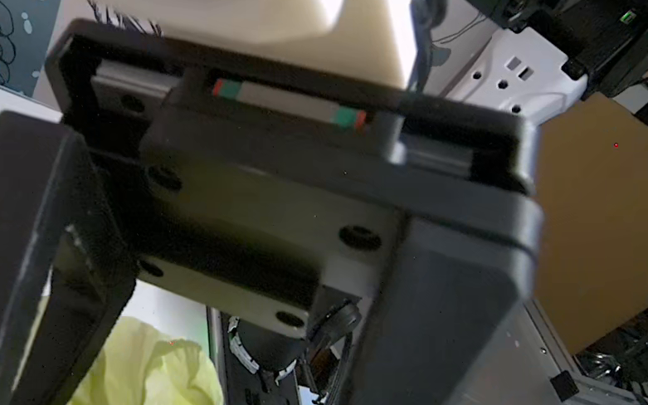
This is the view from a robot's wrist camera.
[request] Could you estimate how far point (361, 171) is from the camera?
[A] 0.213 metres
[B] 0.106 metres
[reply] B
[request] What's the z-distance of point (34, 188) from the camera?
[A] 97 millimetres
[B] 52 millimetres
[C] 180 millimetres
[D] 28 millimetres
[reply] A
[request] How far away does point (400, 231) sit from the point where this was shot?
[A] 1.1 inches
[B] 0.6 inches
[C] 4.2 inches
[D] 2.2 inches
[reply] C
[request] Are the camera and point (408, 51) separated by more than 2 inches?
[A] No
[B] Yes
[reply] B
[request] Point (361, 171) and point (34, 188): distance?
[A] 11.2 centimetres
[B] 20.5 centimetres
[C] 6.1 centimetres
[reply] C
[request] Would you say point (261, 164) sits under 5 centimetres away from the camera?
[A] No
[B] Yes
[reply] A
